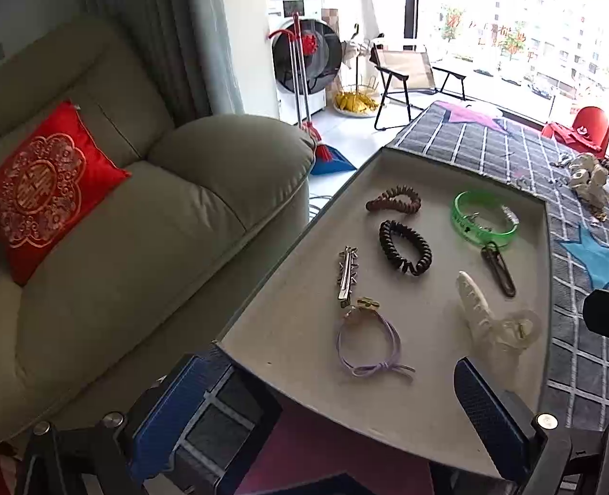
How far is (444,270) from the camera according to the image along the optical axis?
0.781ft

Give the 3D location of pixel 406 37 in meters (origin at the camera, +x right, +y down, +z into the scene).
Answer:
(0.695, -1.557, 1.679)

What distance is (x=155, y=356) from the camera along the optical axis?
1.535 feet

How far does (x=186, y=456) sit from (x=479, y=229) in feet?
1.021

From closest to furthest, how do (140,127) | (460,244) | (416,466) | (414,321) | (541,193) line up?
(416,466), (414,321), (460,244), (541,193), (140,127)

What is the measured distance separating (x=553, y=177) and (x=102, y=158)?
98.5 cm

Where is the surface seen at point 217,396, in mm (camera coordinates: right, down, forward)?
(-64, 103, 186)

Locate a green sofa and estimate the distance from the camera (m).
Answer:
(133, 241), 0.459 m

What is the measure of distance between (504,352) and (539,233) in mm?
161

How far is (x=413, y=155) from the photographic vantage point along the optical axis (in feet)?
1.063

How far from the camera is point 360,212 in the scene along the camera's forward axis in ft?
0.972

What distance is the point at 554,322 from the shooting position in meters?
0.188

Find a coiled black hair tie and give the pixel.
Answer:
(405, 248)

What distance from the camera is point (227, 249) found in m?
0.514

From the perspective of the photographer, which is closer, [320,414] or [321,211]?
[320,414]

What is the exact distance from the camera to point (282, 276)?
0.227m

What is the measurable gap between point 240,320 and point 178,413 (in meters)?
0.117

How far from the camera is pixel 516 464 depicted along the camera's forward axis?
0.048 m

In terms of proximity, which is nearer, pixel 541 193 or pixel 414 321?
pixel 414 321
